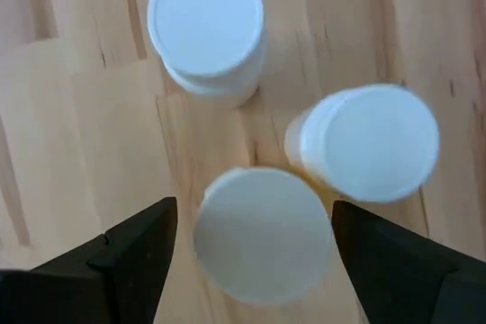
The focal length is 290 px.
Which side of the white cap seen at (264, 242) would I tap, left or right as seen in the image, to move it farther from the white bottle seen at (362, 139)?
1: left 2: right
2
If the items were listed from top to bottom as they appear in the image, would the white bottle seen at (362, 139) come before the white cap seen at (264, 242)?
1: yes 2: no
1
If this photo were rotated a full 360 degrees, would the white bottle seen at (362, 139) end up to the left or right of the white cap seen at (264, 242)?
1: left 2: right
2
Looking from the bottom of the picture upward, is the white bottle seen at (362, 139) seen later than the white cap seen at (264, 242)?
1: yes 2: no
1
